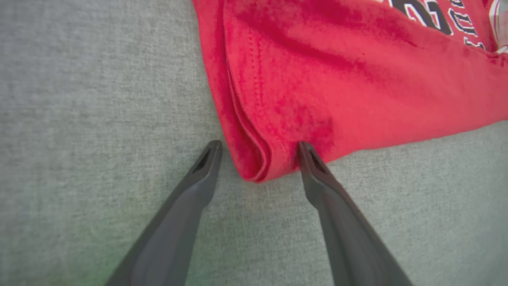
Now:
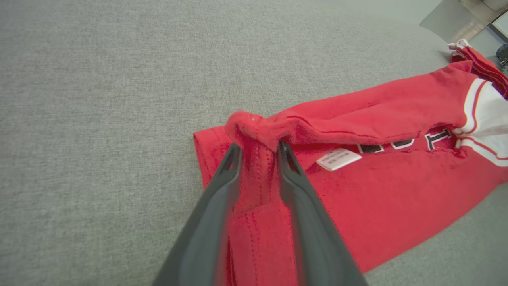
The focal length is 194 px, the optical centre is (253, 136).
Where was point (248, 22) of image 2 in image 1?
out of view
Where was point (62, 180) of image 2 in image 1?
out of view
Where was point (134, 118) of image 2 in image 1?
[64, 48]
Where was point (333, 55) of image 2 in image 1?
out of view
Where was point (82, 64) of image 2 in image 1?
out of view
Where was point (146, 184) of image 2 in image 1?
[86, 169]
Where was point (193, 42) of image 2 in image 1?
out of view
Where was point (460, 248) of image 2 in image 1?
[458, 254]
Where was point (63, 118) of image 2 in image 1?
out of view
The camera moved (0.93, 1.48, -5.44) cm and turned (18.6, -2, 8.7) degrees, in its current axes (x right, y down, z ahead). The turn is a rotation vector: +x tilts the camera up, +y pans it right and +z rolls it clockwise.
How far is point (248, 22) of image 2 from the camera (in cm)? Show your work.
Match in image 1: out of view, so can't triangulate
Depth ≈ 22.3 cm
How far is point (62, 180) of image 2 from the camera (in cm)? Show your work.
Match in image 1: out of view, so can't triangulate
Depth ≈ 10.8 cm
